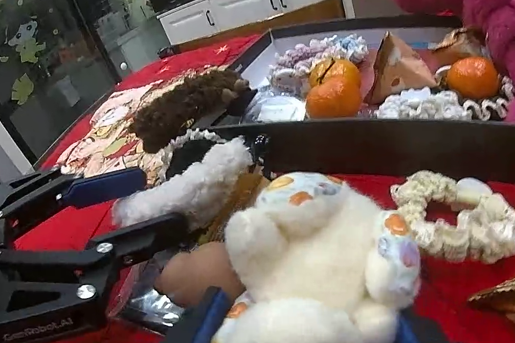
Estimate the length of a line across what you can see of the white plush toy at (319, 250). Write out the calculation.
True span ~ 6.6 cm
Edge pixels: (235, 213), (416, 294)
Apparent span = sqrt((416 - 235)**2 + (294 - 213)**2) = 198 px
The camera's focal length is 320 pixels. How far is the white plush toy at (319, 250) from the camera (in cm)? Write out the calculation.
Depth = focal length * true span / apparent span = 320 * 6.6 / 198 = 10.7 cm
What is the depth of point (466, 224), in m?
0.120
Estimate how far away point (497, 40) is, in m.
0.174
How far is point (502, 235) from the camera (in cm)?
11.4
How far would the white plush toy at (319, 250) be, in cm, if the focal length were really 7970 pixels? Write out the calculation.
Depth = focal length * true span / apparent span = 7970 * 6.6 / 198 = 265.7 cm
